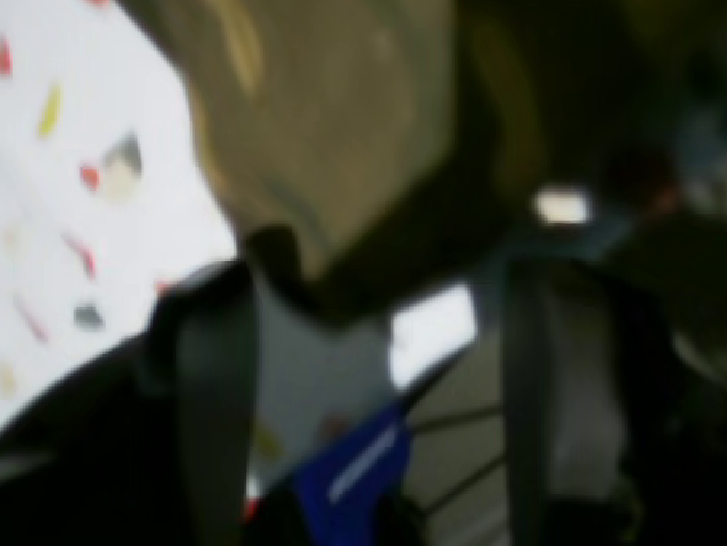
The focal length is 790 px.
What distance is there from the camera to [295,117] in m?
0.13

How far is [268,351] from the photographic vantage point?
0.493 ft

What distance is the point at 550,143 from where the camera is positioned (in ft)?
0.36

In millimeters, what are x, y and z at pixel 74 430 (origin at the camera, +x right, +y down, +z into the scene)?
(-28, 16, 78)

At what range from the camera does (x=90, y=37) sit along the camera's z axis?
143 mm

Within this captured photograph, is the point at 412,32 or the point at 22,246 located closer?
the point at 412,32

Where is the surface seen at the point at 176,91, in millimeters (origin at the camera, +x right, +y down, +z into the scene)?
(-31, -30, 138)

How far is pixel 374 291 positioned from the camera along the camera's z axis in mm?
133

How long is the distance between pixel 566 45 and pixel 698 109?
0.060 feet

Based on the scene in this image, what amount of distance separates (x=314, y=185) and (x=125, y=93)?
0.129 ft

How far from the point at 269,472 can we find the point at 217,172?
0.203ft

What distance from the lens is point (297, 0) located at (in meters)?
0.12

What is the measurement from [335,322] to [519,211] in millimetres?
41

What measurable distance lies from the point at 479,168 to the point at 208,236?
0.06 metres

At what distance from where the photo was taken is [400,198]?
0.12m

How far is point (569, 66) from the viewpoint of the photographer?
0.10 meters

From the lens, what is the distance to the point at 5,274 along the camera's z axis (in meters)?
0.18

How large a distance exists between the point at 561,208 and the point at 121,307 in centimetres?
9.6

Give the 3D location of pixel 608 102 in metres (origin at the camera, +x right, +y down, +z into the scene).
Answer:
(0.031, -0.021, 0.103)
